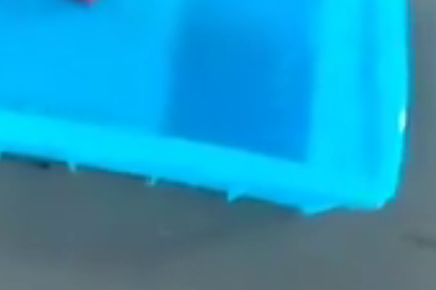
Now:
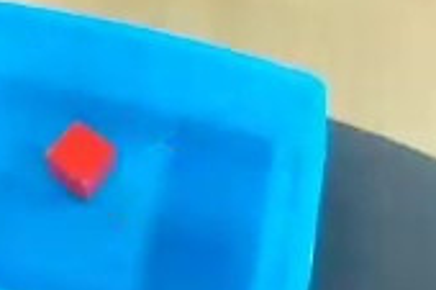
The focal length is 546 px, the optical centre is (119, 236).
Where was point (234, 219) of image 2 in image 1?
[281, 16]
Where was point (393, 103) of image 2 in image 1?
out of view
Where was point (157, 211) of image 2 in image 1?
[182, 8]
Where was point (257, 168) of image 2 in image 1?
out of view
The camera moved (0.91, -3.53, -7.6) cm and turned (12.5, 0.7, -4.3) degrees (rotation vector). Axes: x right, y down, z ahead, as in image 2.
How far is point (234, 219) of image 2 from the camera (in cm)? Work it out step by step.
Same point in image 1: (281, 16)
Lens distortion: too large to triangulate
Depth: about 33.2 cm
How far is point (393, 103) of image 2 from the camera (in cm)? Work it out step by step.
Same point in image 1: out of view, so can't triangulate
Depth: about 121.6 cm
